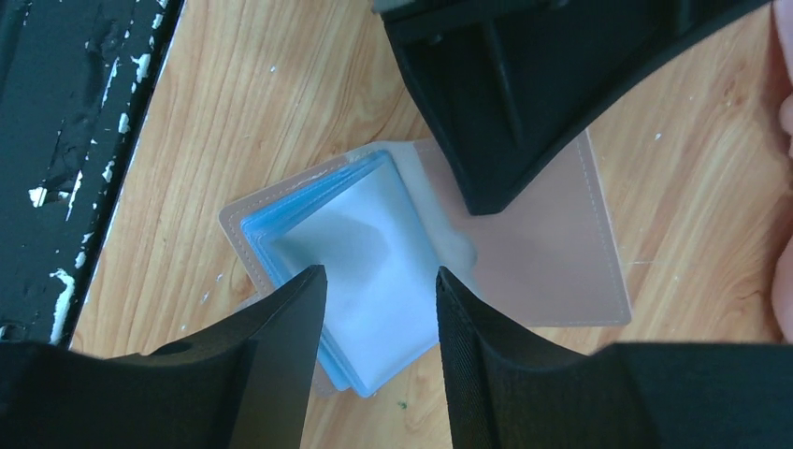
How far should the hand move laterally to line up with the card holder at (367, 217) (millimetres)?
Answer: 4 mm to the left
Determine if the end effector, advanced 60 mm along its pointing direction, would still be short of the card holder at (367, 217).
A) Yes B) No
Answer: B
